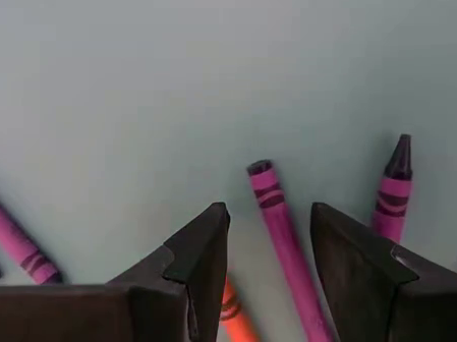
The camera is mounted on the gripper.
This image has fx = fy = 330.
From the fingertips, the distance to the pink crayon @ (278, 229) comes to 5 millimeters.
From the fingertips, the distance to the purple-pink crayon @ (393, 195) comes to 39 millimeters.
